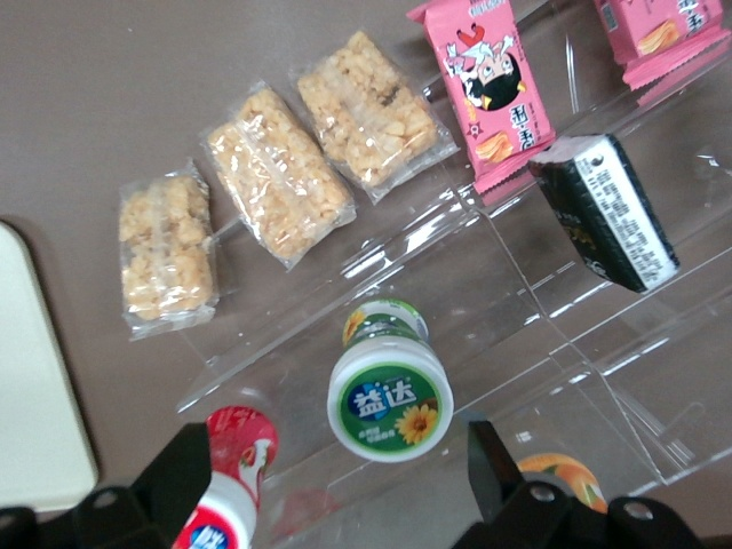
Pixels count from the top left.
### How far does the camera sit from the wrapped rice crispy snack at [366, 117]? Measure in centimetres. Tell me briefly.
From the lens, the wrapped rice crispy snack at [366, 117] is about 28.4 centimeters away.

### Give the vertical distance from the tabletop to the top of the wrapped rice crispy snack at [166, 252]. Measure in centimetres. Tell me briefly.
The top of the wrapped rice crispy snack at [166, 252] is 5.8 centimeters above the tabletop.

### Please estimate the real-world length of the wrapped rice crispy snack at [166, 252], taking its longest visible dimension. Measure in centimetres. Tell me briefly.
In real life, the wrapped rice crispy snack at [166, 252] is about 11.1 centimeters long.

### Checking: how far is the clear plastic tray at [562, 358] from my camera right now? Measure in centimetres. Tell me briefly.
The distance from the camera to the clear plastic tray at [562, 358] is 36.2 centimeters.

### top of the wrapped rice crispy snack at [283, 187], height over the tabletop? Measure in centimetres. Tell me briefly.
The top of the wrapped rice crispy snack at [283, 187] is 5.6 centimeters above the tabletop.

